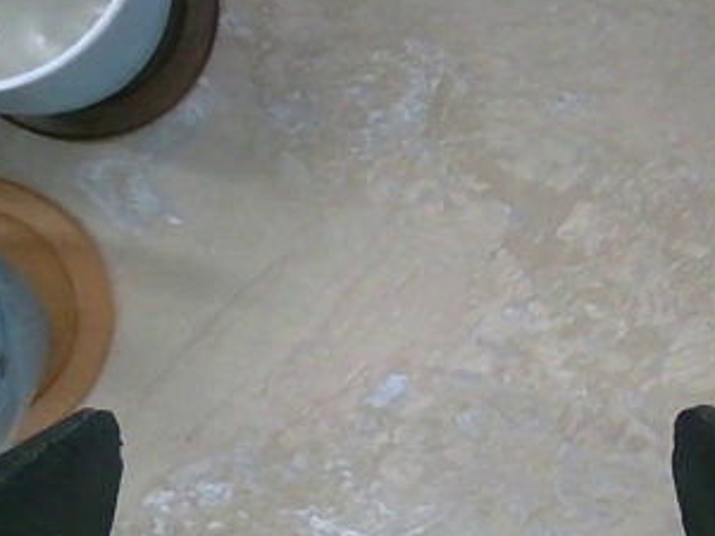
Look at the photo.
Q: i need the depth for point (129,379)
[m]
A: 0.322 metres
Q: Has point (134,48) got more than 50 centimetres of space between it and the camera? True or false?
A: false
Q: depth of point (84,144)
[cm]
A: 31.8 centimetres
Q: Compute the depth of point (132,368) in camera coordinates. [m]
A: 0.322 metres
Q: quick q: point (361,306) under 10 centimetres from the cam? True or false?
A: false
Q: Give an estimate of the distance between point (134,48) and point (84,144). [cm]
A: 7.1 centimetres
